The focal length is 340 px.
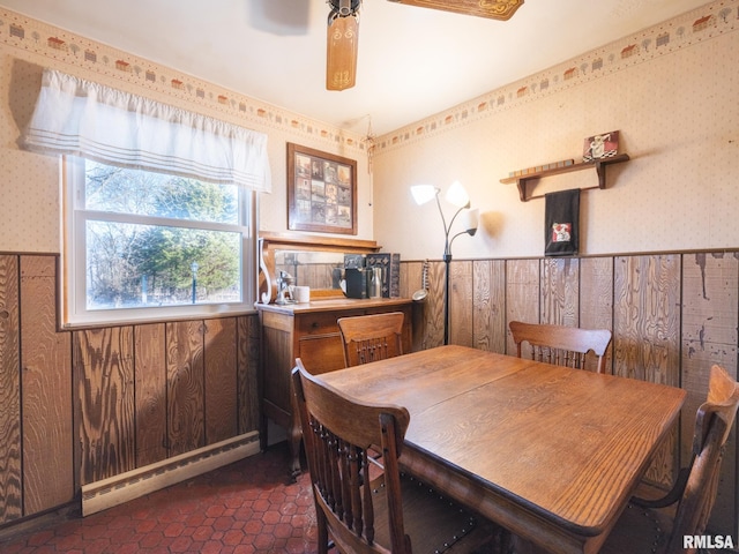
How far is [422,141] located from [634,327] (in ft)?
6.25

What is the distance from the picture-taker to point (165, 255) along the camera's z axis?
2055 millimetres

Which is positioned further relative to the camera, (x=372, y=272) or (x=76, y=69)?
(x=372, y=272)

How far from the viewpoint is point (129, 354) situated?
73.1 inches

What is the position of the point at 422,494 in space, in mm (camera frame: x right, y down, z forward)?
(179, 740, 1146)

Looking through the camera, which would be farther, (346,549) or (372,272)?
(372,272)

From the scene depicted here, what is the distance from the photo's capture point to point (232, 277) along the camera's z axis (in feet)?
7.64

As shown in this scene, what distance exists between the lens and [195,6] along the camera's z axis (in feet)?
5.02

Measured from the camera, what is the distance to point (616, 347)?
1.78 metres

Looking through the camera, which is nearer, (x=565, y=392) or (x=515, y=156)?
(x=565, y=392)

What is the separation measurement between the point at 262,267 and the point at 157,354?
2.62ft

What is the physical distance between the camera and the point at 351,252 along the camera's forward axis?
287 cm

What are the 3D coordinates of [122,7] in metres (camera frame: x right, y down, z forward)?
(-1.12, -1.23, 1.54)

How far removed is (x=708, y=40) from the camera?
152cm

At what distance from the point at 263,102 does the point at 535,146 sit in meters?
1.85

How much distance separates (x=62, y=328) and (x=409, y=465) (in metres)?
1.82

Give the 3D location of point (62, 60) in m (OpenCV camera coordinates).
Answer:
(-1.53, -1.08, 1.68)

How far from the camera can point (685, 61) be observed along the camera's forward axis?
158 centimetres

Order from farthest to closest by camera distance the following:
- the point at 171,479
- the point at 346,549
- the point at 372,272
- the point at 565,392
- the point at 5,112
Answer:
the point at 372,272 → the point at 171,479 → the point at 5,112 → the point at 565,392 → the point at 346,549

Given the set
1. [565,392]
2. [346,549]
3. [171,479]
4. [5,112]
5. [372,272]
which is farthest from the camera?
[372,272]

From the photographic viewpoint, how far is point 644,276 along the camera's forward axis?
169cm

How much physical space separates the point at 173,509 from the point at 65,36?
2.46 meters

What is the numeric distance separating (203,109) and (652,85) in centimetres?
250
